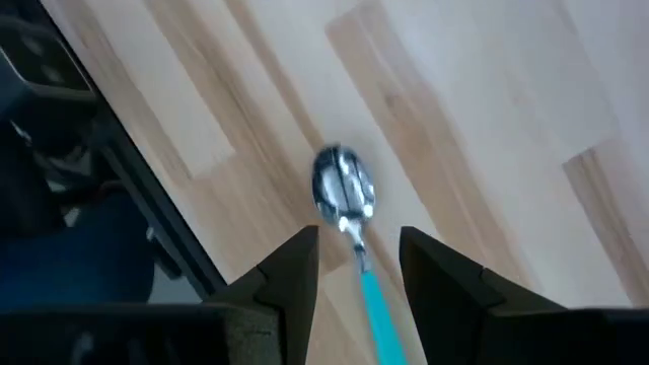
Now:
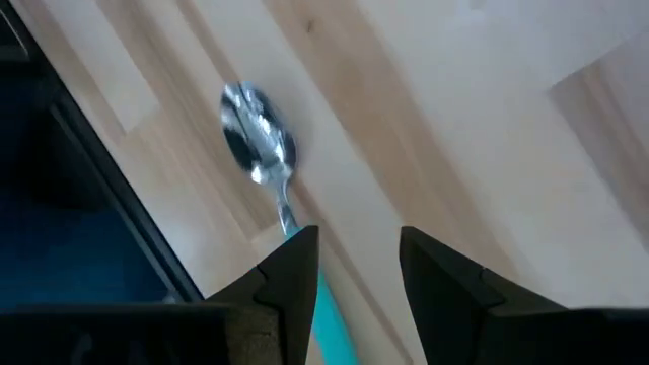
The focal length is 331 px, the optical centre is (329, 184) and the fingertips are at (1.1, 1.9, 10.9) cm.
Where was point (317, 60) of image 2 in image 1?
[394, 128]
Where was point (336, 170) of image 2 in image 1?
[404, 219]
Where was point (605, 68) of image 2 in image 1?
[599, 154]
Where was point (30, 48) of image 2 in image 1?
[93, 88]
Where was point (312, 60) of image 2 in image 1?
[390, 128]
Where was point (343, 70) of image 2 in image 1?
[415, 139]
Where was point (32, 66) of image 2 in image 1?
[95, 107]
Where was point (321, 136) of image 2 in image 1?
[394, 190]
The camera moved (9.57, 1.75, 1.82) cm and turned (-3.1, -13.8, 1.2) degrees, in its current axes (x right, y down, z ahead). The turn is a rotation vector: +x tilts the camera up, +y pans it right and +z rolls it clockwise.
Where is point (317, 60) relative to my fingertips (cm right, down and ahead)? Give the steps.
In image 1: (394, 128)
Lens distortion: small
Without the rotation = (394, 128) rotated by (3.1, 13.8, -1.2) degrees = (482, 102)
Shift in x = 482 - 317 = 165 px
Pixels from centre = 482 - 329 = 153 px
Depth = (focal length × move right - pixels from centre × move ahead) / shift = (331 × 9.57 - 153 × 1.82) / 165 = (3167.67 - 278.46) / 165 = 2889.21 / 165 = 17.5 cm
Right of the camera = (x - centre x) × depth / focal length = (317 - 329) × 17.5 / 331 = -0.6 cm
Down from the camera = (y - centre y) × depth / focal length = (60 - 184) × 17.5 / 331 = -6.6 cm
From the fingertips = (right, down, depth) - fingertips = (-0.6, -6.6, 17.5) - (1.1, 1.9, 10.9) = (-1.7, -8.5, 6.6) cm
Would the fingertips close on that exact spot? no
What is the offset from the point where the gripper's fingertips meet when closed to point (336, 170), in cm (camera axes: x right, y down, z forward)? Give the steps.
In image 1: (404, 219)
Lens distortion: small
Without the rotation = (404, 219) rotated by (3.1, 13.8, -1.2) degrees = (495, 201)
Shift in x = 495 - 336 = 159 px
Pixels from centre = 495 - 329 = 166 px
Depth = (focal length × move right - pixels from centre × move ahead) / shift = (331 × 9.57 - 166 × 1.82) / 159 = (3167.67 - 302.12) / 159 = 2865.55 / 159 = 18.0 cm
Right of the camera = (x - centre x) × depth / focal length = (336 - 329) × 18.0 / 331 = 0.4 cm
Down from the camera = (y - centre y) × depth / focal length = (170 - 184) × 18.0 / 331 = -0.8 cm
From the fingertips = (right, down, depth) - fingertips = (0.4, -0.8, 18.0) - (1.1, 1.9, 10.9) = (-0.7, -2.7, 7.1) cm
Would the fingertips close on that exact spot? no
